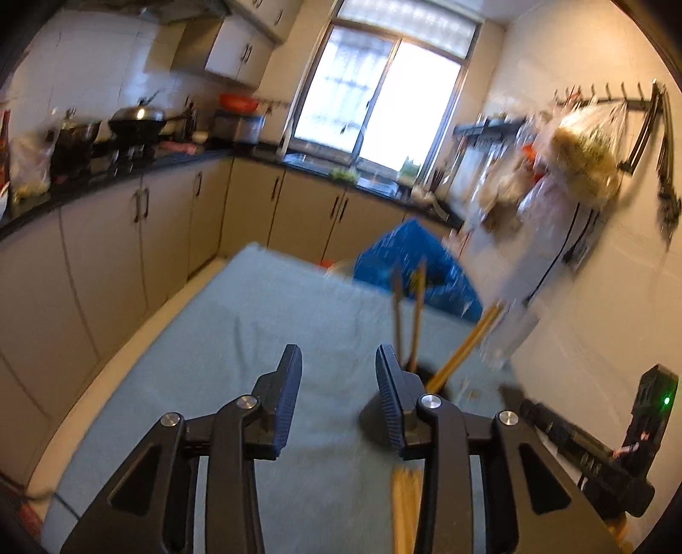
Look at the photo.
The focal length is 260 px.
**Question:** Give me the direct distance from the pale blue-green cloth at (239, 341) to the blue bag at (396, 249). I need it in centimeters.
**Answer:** 60.1

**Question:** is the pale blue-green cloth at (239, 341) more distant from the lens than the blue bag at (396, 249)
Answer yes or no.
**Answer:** no

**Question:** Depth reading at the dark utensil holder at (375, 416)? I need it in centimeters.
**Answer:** 27.8

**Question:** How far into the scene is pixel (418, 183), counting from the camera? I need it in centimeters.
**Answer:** 186.2

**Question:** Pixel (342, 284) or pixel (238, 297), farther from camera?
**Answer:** pixel (342, 284)

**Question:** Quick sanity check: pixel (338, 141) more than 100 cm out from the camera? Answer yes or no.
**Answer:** yes

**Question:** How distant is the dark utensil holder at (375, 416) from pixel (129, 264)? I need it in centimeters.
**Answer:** 109.6

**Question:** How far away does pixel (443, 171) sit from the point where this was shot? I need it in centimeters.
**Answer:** 165.6

